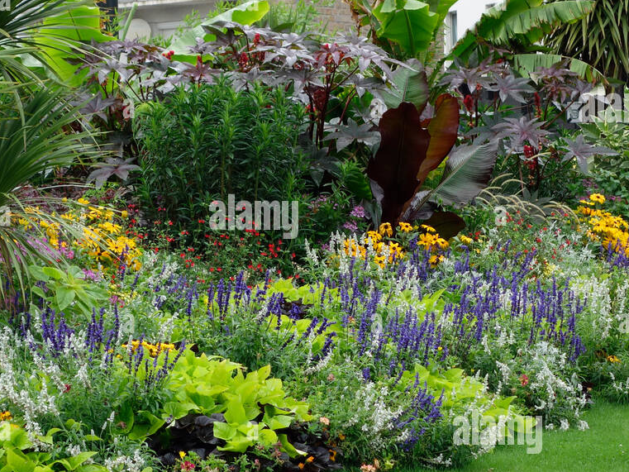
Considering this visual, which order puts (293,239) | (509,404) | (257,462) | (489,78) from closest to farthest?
(257,462)
(509,404)
(293,239)
(489,78)

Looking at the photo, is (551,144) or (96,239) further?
(551,144)

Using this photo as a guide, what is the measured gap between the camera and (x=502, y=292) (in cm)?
819

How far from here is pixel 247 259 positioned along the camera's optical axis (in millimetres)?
8872

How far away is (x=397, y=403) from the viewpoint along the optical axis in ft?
20.2

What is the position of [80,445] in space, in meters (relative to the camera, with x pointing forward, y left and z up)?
(5.22, 1.14, -1.02)

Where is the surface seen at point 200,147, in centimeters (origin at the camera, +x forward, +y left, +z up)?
(898, 95, 74)

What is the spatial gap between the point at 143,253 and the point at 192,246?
747 mm

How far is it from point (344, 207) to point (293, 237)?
0.77 meters

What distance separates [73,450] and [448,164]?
21.5ft

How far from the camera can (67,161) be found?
6.57m

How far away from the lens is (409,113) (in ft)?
31.9

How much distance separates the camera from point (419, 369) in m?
6.55

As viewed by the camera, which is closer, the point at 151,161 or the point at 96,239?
the point at 96,239

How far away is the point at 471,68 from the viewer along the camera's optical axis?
43.1 ft

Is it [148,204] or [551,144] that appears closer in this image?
[148,204]

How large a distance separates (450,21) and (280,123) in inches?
1171

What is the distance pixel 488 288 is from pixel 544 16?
6.50m

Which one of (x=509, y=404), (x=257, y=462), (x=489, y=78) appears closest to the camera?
(x=257, y=462)

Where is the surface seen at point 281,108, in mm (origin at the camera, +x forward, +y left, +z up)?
(9230, 282, 1082)

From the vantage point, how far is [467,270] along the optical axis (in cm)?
896

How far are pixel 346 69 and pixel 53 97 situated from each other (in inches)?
207

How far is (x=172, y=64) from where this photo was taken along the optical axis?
34.7 ft
